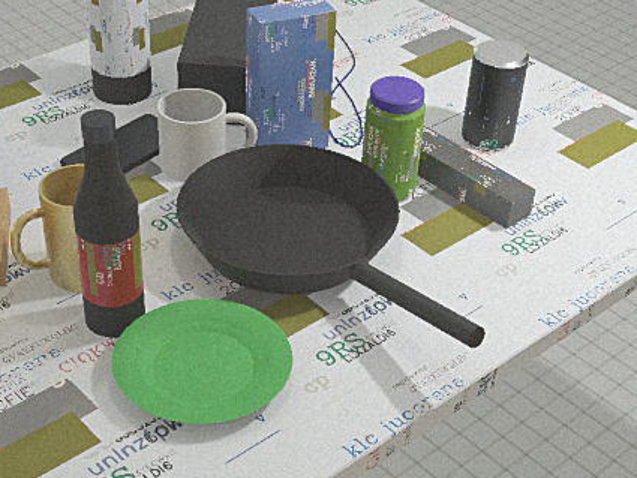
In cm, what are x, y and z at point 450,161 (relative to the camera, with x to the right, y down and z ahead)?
(15.2, -9.0, 131.1)

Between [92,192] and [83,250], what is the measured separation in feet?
0.21

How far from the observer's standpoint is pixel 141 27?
1.40m

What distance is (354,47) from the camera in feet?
5.25

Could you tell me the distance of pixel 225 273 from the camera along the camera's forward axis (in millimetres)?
1167

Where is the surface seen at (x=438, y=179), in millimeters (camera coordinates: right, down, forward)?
(140, -70, 1325)

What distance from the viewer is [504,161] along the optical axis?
1.39m

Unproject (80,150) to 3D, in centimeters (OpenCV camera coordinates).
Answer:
(-28.3, -10.5, 134.4)

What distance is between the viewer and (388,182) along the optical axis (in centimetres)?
128.0

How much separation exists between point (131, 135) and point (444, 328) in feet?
1.71

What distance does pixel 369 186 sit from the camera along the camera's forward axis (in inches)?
50.12

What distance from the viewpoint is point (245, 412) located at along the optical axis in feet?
3.31

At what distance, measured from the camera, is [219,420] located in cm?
100.0

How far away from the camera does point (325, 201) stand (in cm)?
129.3
